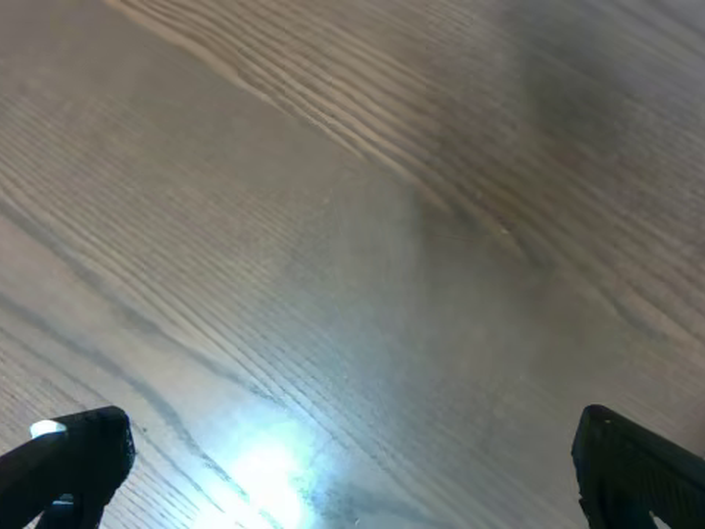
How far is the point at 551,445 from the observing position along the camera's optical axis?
328 mm

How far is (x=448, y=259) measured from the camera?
13.69 inches

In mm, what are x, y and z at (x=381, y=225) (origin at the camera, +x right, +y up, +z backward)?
(21, 29, -354)

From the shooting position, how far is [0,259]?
37.3 centimetres

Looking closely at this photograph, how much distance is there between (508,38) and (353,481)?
1.134 ft

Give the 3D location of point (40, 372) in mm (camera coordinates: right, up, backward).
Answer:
(-243, -84, -359)

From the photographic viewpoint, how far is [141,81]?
1.256 feet

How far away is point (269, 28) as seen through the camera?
38.0cm

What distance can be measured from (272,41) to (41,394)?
1.085 feet

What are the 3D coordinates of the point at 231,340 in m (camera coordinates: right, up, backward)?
(-0.090, -0.056, -0.351)

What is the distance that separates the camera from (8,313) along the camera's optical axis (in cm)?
36.7

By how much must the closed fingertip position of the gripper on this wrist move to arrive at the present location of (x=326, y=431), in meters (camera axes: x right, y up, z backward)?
(-0.014, -0.085, -0.244)

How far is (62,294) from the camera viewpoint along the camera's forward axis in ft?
1.197

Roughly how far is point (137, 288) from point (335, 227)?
0.160m

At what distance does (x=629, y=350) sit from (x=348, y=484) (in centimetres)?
21.5

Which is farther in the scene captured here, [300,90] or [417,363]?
[300,90]

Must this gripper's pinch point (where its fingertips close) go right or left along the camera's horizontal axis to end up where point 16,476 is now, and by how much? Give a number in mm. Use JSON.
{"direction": "left", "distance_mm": 45}

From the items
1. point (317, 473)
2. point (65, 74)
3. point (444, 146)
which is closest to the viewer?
point (317, 473)

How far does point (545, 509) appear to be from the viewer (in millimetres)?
323

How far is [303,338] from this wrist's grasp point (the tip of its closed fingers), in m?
0.256

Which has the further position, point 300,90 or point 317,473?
point 300,90

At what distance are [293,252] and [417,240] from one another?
9.3 cm

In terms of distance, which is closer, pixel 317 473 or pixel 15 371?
pixel 317 473

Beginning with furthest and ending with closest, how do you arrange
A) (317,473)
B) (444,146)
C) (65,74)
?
(65,74), (444,146), (317,473)

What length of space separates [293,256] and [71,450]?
27.8 centimetres

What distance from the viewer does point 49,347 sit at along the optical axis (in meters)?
0.361

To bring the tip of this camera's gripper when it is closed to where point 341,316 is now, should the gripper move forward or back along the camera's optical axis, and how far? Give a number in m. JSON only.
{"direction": "forward", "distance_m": 0.253}
